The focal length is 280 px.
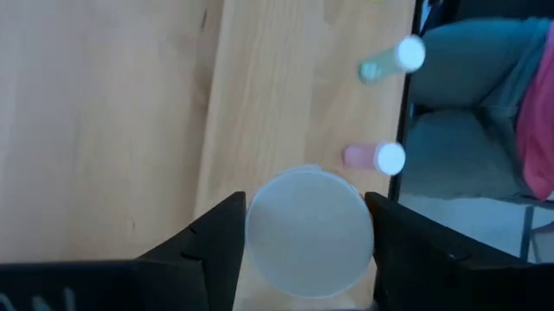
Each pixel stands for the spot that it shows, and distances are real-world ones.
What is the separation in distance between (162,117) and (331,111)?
16.8 centimetres

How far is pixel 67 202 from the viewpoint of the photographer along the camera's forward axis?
0.837 ft

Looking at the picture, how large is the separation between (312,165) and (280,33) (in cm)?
12.9

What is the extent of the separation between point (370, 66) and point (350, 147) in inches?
3.21

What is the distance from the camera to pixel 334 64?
10.95 inches

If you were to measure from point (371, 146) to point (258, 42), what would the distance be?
13.9 centimetres

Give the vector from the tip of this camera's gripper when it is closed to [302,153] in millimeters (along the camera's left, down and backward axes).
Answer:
(-12, -24, -165)

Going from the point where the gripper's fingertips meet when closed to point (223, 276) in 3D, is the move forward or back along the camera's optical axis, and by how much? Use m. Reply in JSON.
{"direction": "back", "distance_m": 0.034}

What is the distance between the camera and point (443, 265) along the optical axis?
0.062 meters

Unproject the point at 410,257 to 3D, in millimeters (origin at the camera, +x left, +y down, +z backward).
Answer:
(-35, 26, -74)

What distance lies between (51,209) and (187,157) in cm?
12.7

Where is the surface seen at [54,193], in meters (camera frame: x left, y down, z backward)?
(0.205, 0.033, -0.252)

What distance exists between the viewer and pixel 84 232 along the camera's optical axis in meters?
0.261

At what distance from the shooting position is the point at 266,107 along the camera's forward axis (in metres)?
0.261

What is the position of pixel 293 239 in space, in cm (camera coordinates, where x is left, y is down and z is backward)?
(-0.5, 2.8, -9.6)

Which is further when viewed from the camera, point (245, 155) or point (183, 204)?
point (183, 204)

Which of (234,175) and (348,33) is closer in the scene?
(234,175)

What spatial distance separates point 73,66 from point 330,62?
9.40 inches

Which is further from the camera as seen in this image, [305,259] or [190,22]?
[190,22]

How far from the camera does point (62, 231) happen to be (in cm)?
25.5

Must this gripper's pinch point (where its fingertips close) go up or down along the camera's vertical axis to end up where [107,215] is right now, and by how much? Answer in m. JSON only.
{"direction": "down", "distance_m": 0.036}

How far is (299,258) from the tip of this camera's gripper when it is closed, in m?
0.021

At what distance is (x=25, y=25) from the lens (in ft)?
0.785

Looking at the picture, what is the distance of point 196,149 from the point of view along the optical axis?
28.8 centimetres

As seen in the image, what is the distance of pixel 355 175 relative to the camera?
29.2 centimetres
